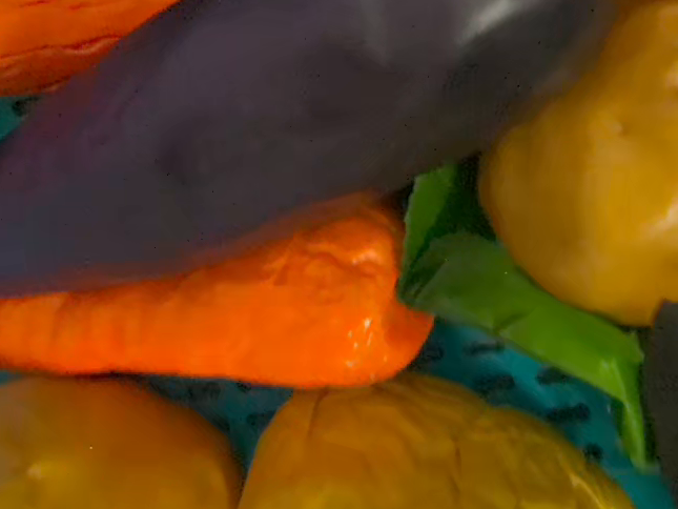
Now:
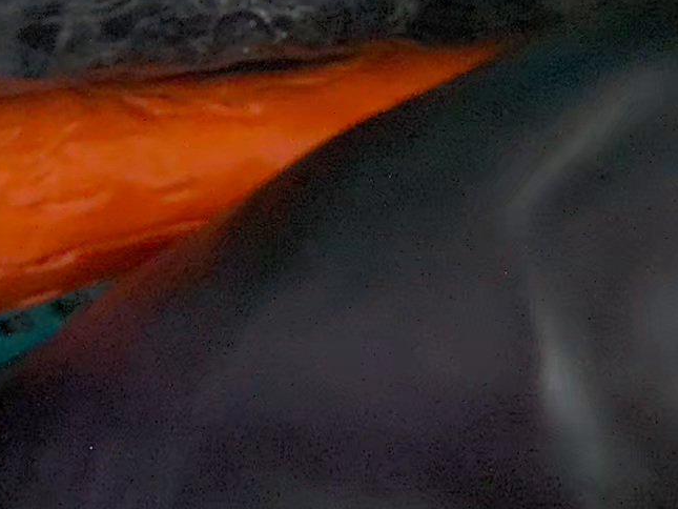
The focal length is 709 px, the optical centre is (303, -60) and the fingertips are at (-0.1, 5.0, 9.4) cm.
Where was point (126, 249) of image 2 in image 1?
[132, 33]
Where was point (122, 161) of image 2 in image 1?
out of view
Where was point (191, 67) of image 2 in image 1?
out of view
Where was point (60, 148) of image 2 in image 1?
out of view
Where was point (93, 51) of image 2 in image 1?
out of view
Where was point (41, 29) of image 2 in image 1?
out of view
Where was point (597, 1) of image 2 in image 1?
out of view
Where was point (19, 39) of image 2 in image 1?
out of view
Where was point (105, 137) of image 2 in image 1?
out of view
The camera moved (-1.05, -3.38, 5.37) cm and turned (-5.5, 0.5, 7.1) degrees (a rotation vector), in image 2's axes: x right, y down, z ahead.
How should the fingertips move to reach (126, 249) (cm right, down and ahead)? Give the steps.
Match in image 1: (132, 33)
Lens distortion: small
With the camera's turn undone = (132, 33) rotated by (5.5, -0.5, -7.1) degrees = (136, -15)
Disparity in y = -15 − 249 = -264 px
Pixels from centre = -15 − (-60) = 45 px
Depth = (focal length × move down − pixels from centre × move ahead) / disparity = (709 × (-3.38) − 45 × 5.37) / (-264) = (-2396.42 − 241.65) / (-264) = -2638.07 / (-264) = 10.0 cm
Right of the camera ≈ -2.5 cm
Down from the camera ≈ 4.1 cm
From the fingertips = (right, down, depth) − fingertips = (-2.5, 4.1, 10.0) − (-0.1, 5.0, 9.4) = (-2.4, -0.9, 0.6) cm
If I closed now, would that point be between the fingertips? maybe
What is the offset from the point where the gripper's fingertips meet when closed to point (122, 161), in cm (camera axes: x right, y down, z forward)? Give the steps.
Match in image 1: out of view, so can't triangulate
Depth ≈ 10.8 cm
Right of the camera ≈ -2.8 cm
Down from the camera ≈ 3.2 cm
From the fingertips = (right, down, depth) − fingertips = (-2.8, 3.2, 10.8) − (-0.1, 5.0, 9.4) = (-2.7, -1.8, 1.4) cm
If I closed now, would that point be between the fingertips? no
